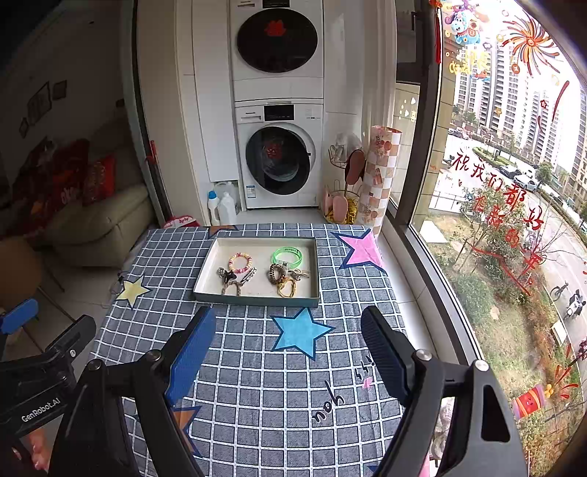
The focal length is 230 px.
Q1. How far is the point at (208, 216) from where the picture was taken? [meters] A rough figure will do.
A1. 1.61 m

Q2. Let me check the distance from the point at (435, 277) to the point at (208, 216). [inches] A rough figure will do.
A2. 61 in

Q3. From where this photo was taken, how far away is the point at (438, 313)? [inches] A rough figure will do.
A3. 36 in

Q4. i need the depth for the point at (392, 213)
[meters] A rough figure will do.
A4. 1.47 m

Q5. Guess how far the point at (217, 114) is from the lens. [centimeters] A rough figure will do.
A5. 129 cm

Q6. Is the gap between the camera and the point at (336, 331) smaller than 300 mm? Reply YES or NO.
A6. NO

